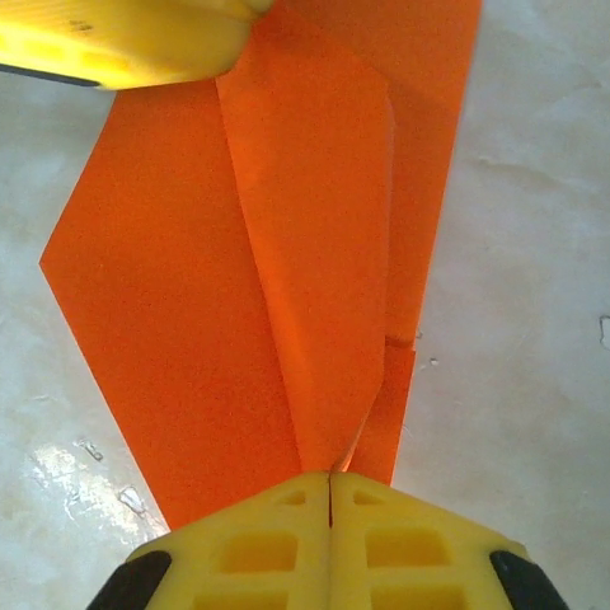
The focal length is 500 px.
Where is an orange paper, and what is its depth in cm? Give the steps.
Position in the image: (235, 261)
Opposite edges: (63, 215), (423, 282)
Size in pixels = √((423 − 63)² + (282 − 215)²) = 366 px
Actual size ≈ 10.1 cm
Distance = focal length × actual size ÷ size in pixels = 500 × 10.1 ÷ 366 = 13.8 cm
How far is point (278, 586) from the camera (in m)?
0.06
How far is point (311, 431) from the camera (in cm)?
11.5
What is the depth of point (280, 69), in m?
0.14
